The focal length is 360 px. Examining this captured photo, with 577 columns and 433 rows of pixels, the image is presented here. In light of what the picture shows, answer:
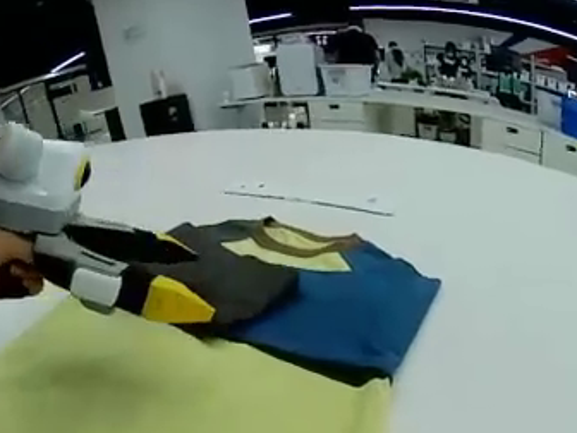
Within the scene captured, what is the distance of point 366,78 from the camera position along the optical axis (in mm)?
2425

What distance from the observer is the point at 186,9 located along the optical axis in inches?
108.65

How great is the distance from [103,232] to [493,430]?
0.338 m

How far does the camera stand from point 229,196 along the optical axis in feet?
2.010

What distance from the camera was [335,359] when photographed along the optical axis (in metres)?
0.245

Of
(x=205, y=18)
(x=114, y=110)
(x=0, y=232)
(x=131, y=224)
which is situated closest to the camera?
(x=0, y=232)

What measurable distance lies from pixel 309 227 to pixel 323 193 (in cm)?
12.7

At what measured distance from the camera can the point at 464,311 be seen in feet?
0.979

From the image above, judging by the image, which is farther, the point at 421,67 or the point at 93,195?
the point at 421,67

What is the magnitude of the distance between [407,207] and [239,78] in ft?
7.962

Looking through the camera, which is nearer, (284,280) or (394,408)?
(394,408)

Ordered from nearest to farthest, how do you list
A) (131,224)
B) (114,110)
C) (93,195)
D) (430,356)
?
(430,356) → (131,224) → (93,195) → (114,110)

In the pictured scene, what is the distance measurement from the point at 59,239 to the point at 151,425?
143 mm

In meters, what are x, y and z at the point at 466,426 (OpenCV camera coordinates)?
(0.125, 0.124, 0.189)

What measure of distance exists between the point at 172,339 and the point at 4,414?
16.7cm

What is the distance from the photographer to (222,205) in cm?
57.7

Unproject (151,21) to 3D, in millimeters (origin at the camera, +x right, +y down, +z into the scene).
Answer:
(-1019, -1760, 2661)

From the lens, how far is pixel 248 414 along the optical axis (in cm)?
20.9

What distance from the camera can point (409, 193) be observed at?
580 mm

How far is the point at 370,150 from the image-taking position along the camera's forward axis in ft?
2.821

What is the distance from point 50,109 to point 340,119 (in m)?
5.224

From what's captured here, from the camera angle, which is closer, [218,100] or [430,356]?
[430,356]

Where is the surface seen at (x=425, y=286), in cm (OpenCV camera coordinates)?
(13.2, 5.9, 32.8)
